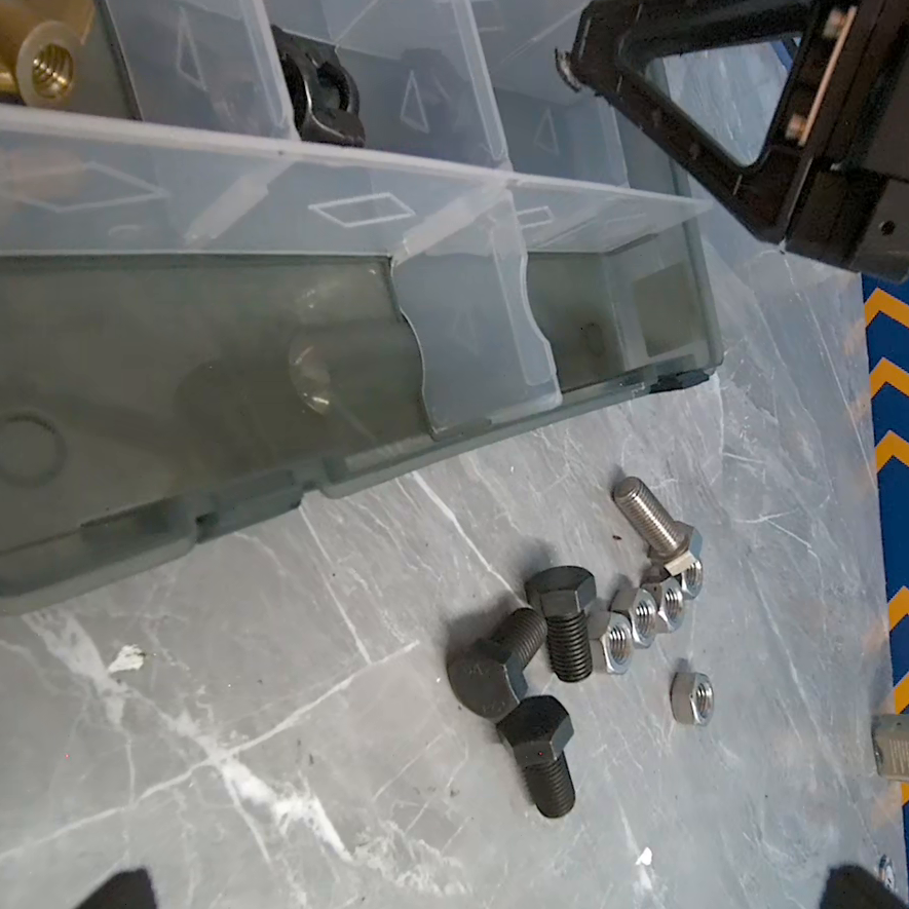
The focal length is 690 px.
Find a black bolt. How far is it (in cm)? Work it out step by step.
Pixel: (560, 589)
Opposite edges: (560, 566), (560, 680)
Span in the image = 680 - 566 = 114 px
Actual span ≈ 4.2 cm
Depth = focal length * actual span / span in the image = 690 * 4.2 / 114 = 25.4 cm
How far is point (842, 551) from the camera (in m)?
0.595
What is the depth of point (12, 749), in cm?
14.5
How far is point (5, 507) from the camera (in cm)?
14.7
